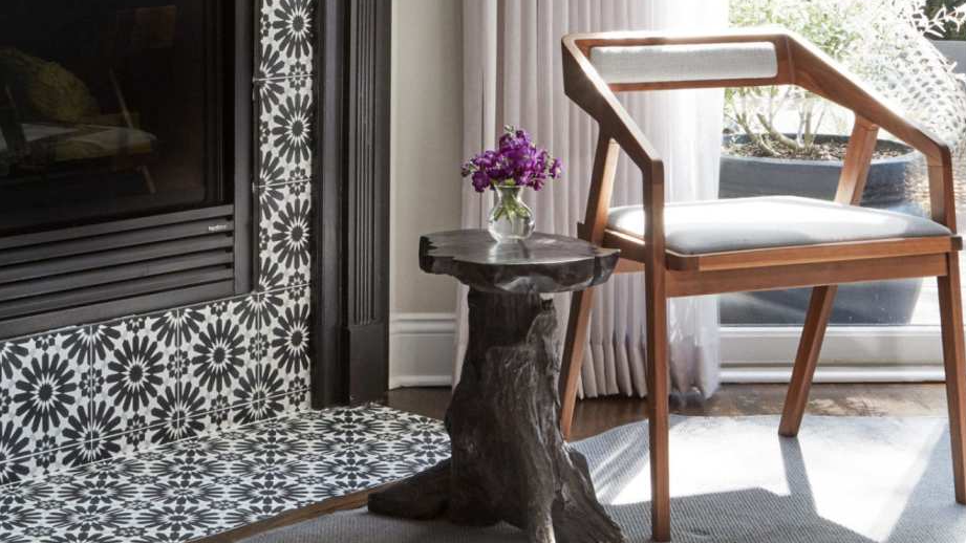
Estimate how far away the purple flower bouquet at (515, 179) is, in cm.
313.5
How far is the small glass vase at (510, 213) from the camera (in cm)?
318.0
